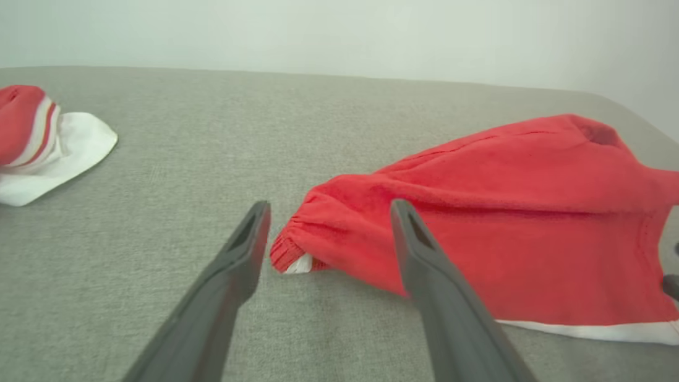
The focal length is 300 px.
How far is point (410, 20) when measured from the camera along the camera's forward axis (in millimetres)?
538

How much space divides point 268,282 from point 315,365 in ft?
0.176

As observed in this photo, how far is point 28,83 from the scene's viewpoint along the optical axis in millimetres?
306

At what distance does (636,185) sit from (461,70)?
0.463 meters

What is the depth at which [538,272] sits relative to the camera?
0.210m

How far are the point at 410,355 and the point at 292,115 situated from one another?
23.4 centimetres

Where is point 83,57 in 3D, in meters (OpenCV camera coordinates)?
(-0.416, -0.218, 0.467)

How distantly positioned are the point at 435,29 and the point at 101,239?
1.948 feet

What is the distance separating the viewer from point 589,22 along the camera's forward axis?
1.963 feet

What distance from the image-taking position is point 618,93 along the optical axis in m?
0.730

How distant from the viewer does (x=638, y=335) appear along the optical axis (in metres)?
0.203

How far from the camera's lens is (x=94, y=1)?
0.423 m

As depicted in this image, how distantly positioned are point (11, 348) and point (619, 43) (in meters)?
0.997

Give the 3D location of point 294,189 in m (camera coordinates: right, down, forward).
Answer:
(-0.034, -0.001, 0.231)

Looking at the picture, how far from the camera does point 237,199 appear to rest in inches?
8.50

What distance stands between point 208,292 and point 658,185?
32.4cm

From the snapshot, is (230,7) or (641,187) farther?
(230,7)

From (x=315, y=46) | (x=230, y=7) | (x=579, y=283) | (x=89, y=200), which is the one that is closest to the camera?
(x=89, y=200)

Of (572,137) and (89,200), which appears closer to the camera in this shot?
(89,200)

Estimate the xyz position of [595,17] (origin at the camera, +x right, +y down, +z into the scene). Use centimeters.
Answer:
(50.4, -34.1, 59.4)

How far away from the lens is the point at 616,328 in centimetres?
20.3

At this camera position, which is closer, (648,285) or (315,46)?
(648,285)

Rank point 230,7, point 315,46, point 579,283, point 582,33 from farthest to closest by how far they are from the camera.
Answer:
point 582,33 > point 315,46 > point 230,7 > point 579,283
